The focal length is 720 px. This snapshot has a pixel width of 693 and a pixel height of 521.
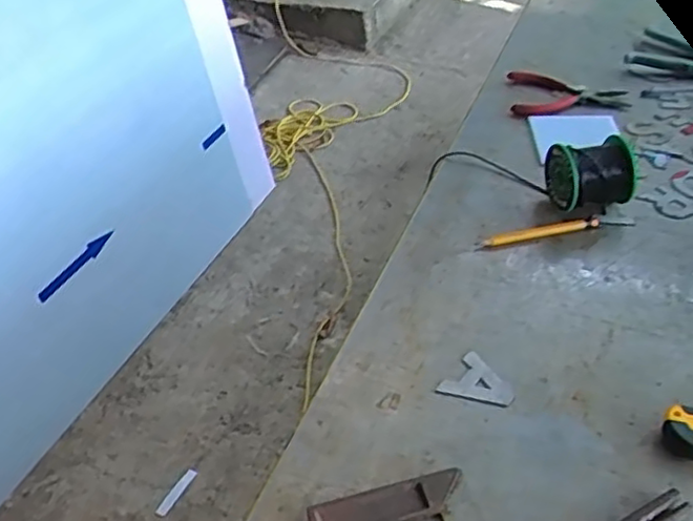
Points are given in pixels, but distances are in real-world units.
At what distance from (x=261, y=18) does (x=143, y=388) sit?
1.613 metres

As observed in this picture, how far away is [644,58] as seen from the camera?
1055 mm

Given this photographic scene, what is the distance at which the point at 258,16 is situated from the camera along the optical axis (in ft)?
8.716

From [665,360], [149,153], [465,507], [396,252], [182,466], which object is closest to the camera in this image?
[465,507]

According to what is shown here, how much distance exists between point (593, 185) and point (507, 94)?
12.20 inches

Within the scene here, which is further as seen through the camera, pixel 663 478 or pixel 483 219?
pixel 483 219

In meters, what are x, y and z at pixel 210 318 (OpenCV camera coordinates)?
(-0.325, 0.139, 1.716)

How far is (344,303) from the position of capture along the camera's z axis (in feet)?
5.710

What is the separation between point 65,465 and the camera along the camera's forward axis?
1400 millimetres

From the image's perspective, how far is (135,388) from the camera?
1549 millimetres

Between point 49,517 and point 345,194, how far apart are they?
1135 millimetres

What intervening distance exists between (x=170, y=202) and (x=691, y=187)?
1251mm

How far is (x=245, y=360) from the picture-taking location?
161.7cm

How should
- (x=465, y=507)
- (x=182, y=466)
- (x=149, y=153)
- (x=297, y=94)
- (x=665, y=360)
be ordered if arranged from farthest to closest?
(x=297, y=94), (x=149, y=153), (x=182, y=466), (x=665, y=360), (x=465, y=507)

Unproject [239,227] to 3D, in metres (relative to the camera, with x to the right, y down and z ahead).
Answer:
(-0.280, -0.087, 1.888)

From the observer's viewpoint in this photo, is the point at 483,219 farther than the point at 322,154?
No

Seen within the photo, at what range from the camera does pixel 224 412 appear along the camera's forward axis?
58.98 inches

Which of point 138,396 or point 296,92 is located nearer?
point 138,396

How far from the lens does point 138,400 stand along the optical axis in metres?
1.526

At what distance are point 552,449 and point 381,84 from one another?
7.382 ft

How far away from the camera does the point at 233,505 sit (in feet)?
4.365

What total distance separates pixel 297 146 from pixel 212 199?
0.577m

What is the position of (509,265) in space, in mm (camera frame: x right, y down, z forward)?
(158, 5, 695)
